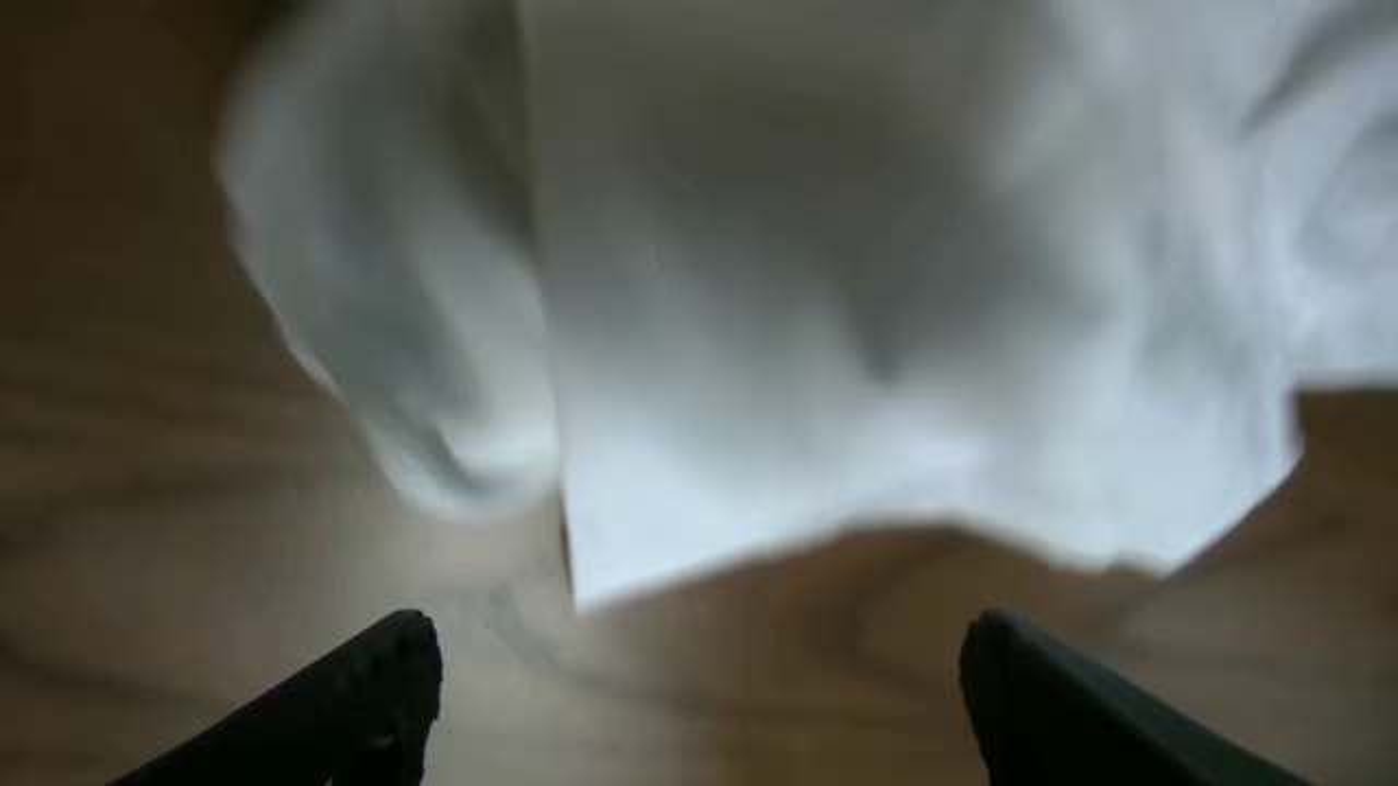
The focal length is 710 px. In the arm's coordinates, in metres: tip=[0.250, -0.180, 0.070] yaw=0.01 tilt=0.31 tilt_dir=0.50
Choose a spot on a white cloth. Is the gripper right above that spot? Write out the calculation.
White cloth: at (968, 247)
Spot straight below the gripper: (608, 431)
Gap right in the image ≈ 0.092 m
Gap up in the image ≈ 0.042 m
Image right, in the arm's axes = (cos(yaw), sin(yaw)) = (cos(0.01), sin(0.01)) = (1.000, 0.010)
Image up, in the arm's axes = (-sin(yaw), cos(yaw)) = (-0.010, 1.000)
Move = gap right * image right + gap up * image up = 0.092 * (1.000, 0.010) + 0.042 * (-0.010, 1.000) = (0.092, 0.043) m
Goal = tip + move = (0.250, -0.180) + (0.092, 0.043) = (0.342, -0.137) m
Distance to move = sqrt(0.092^2 + 0.043^2) = 0.102 m
Lined up (within 0.02 m)? 0.102 >= 0.02, so no
